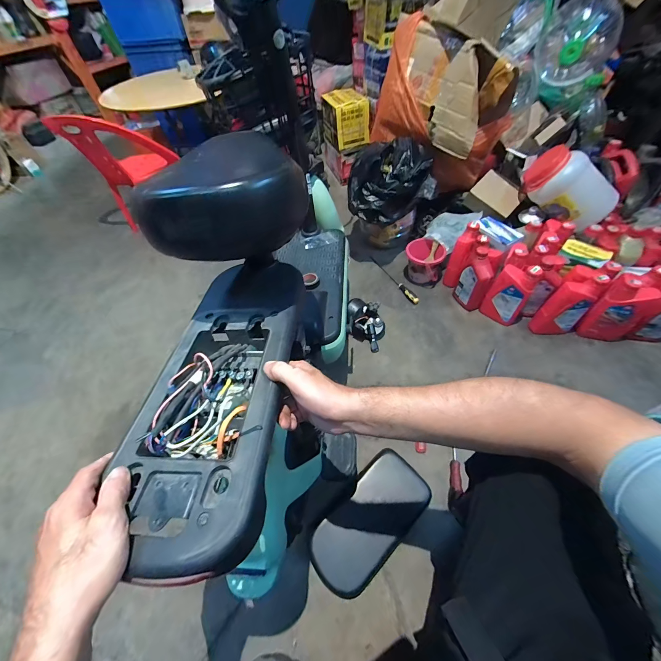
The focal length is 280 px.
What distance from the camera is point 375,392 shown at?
31.3 centimetres

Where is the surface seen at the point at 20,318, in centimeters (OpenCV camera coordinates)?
(-142.3, -5.3, 129.5)

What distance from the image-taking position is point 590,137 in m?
1.295

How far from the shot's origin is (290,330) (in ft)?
1.341

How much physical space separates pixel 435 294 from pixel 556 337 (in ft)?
1.426

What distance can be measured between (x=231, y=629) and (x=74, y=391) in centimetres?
91.1

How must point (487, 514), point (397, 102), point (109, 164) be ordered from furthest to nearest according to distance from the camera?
point (109, 164)
point (397, 102)
point (487, 514)

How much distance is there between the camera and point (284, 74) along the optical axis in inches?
28.64

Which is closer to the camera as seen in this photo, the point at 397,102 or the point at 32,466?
the point at 32,466

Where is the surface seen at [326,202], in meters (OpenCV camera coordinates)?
(-0.015, -0.483, 1.066)

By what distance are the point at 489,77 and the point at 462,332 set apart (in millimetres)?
841

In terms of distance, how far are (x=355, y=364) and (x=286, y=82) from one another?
0.841 metres

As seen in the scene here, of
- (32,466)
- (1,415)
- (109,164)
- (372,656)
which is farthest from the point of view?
(109,164)

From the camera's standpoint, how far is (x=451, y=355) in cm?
93.3

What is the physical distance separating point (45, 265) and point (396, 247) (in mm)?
1928

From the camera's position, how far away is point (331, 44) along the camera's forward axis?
179.8cm

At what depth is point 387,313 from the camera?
1.107 metres

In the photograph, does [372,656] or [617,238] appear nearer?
[372,656]

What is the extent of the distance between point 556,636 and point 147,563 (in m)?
0.396

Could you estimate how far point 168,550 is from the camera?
24.0cm

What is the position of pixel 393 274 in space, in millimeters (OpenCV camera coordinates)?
(298, -266, 1335)

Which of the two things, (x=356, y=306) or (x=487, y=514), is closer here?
(x=487, y=514)

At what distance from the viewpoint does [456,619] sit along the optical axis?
313 millimetres
